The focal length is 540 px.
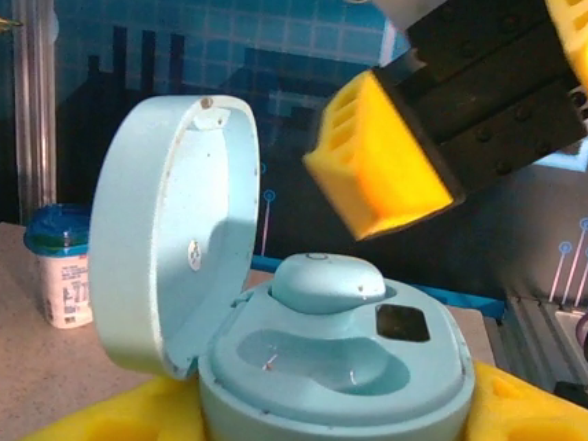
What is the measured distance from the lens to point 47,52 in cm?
77.4

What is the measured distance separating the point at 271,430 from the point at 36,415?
18.24 inches

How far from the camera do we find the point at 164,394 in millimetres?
77

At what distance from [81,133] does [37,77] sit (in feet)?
0.318

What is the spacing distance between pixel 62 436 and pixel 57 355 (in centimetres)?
51.6

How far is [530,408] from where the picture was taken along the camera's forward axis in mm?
70

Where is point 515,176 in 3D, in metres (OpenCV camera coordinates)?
(0.302, -0.060, 0.707)

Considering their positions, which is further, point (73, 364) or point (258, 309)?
point (73, 364)

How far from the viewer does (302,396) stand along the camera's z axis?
6.5 cm

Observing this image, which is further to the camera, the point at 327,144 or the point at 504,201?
the point at 504,201

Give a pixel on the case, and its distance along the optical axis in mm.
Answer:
(329, 403), 63 mm

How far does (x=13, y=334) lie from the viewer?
0.557 meters

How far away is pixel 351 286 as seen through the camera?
0.093 m

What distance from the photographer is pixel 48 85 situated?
791mm

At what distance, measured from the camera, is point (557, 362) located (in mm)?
600

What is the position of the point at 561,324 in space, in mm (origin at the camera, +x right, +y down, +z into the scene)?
(354, 138, 688)

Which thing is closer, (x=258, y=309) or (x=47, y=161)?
(x=258, y=309)

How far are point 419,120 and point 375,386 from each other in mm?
152
